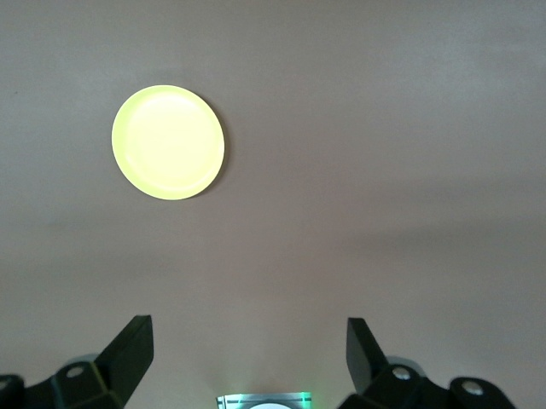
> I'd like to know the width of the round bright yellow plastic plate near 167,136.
18.3 cm or so.
